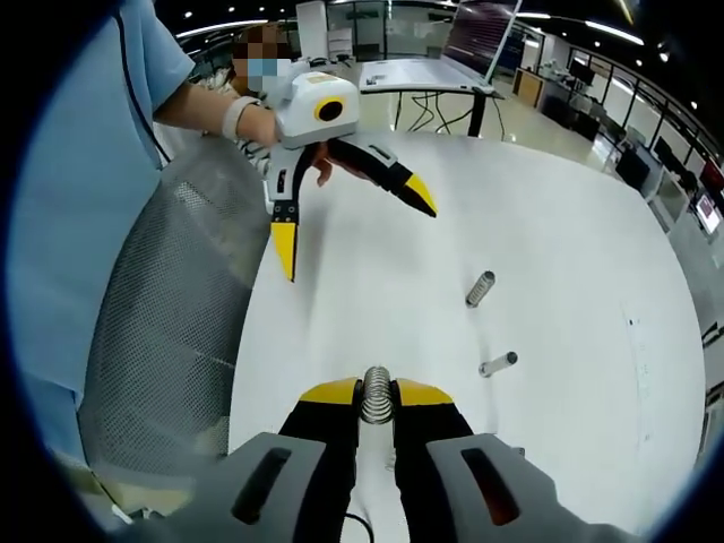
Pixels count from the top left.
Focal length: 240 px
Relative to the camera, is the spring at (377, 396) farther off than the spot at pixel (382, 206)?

nope

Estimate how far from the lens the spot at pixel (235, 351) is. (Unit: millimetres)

The camera is 257 mm from the spot at pixel (235, 351).

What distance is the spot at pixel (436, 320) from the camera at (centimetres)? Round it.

About 25 cm.

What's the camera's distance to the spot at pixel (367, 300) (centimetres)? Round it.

26 cm or so.

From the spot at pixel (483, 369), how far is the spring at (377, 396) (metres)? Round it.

~0.15 m

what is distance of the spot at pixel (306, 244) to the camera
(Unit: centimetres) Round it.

Close to 31 cm.

